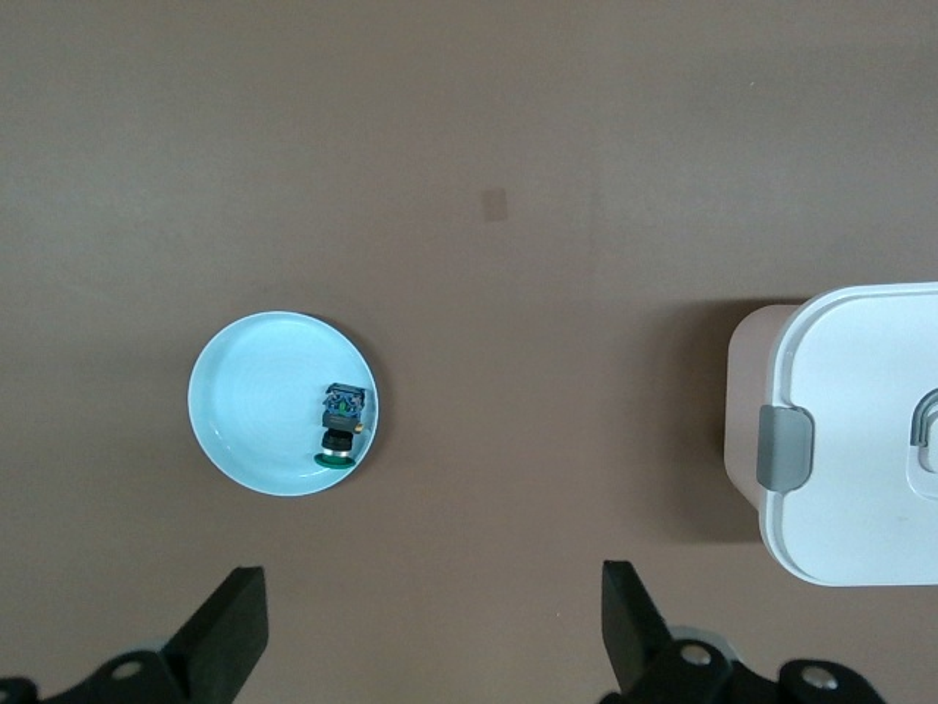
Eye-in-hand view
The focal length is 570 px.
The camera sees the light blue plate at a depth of 56.3 centimeters.
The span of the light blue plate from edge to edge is 18.3 centimeters.
